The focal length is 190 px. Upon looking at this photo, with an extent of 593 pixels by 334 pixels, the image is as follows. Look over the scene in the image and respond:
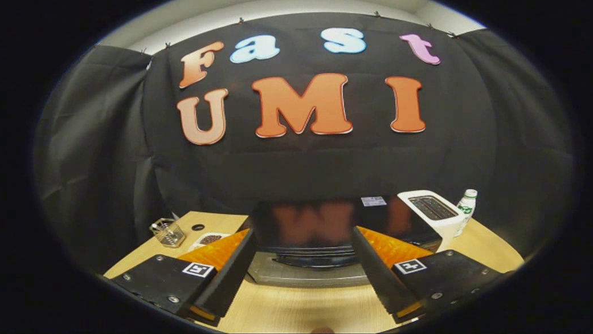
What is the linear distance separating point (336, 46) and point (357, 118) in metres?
0.33

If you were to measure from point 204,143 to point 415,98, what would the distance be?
0.89m

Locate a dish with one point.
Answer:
(210, 238)

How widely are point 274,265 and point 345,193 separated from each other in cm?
48.0

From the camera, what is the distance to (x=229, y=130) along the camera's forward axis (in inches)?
27.70

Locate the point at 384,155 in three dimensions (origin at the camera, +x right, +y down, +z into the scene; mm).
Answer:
(324, -50, 632)

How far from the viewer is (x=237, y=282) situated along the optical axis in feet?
0.29

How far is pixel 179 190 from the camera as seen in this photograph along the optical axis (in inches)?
33.10

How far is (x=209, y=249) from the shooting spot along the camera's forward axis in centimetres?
10.3

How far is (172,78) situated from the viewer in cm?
68.0

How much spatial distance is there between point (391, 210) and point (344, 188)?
14.34 inches

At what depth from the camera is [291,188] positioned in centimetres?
72.6

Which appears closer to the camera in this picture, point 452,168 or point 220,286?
point 220,286

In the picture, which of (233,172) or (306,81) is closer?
(306,81)

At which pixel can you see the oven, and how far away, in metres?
(310,233), 0.287 metres

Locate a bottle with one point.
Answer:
(466, 208)

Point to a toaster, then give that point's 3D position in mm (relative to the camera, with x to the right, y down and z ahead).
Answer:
[434,214], at (313, 124, 328)

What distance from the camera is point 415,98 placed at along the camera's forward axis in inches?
21.72

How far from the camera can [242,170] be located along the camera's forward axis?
2.432 ft

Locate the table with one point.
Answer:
(299, 310)

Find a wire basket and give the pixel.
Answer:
(167, 231)

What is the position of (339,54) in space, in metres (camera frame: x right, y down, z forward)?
(0.152, -0.474, 0.554)
